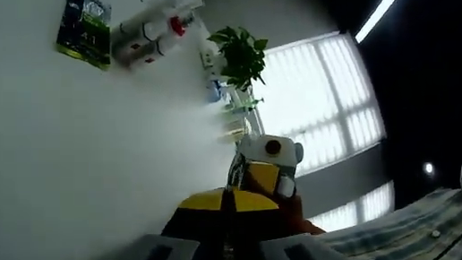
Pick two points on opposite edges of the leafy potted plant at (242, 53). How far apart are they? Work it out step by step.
True size ≈ 31.9 cm
Endpoints: (233, 28), (252, 79)
Size in the image = √((252 − 233)² + (79 − 28)²) = 54 px
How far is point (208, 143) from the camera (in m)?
0.690
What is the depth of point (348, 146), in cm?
210.9
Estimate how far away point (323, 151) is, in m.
2.170
